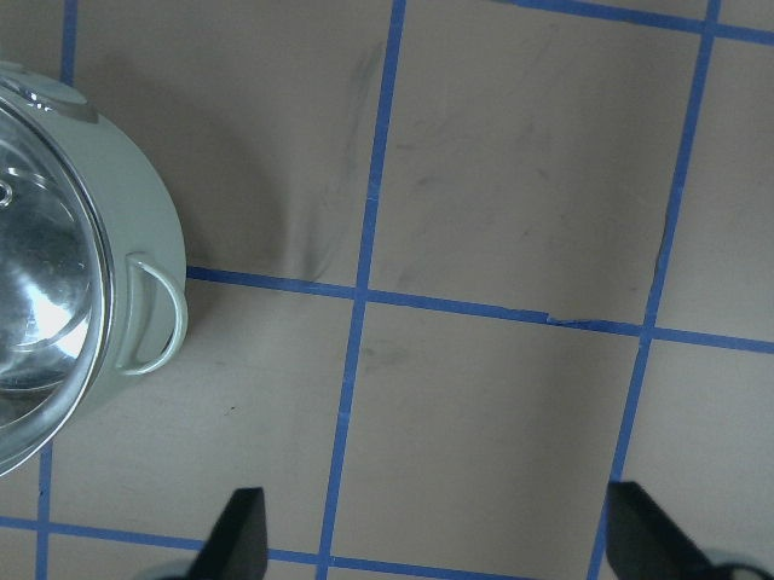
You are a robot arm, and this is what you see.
remaining gripper advance to the lid at 52,286, in mm?
=> About 254 mm.
I'm trying to aim at the lid at 52,286 — tell me the sideways and up/down shift. [mm]
=> About 260 mm to the left and 37 mm up.
